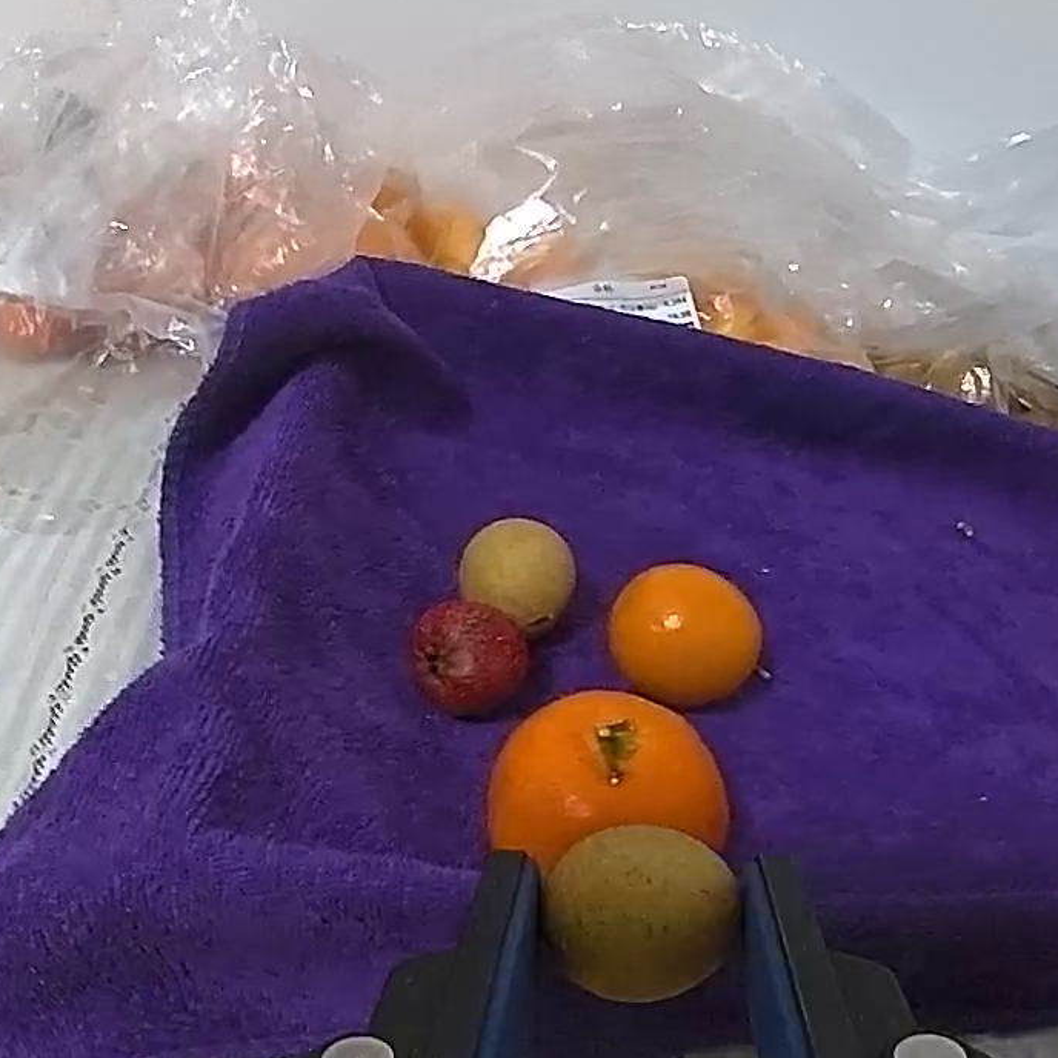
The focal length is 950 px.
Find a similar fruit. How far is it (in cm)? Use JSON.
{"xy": [683, 631], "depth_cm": 19.8}
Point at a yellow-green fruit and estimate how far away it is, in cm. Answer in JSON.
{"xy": [640, 908], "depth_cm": 11.1}
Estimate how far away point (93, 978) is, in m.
0.118
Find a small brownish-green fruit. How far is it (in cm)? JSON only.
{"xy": [520, 568], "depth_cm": 20.1}
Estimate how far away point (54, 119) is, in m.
0.226
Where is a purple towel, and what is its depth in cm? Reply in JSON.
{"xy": [265, 825], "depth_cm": 13.0}
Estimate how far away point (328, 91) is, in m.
0.276
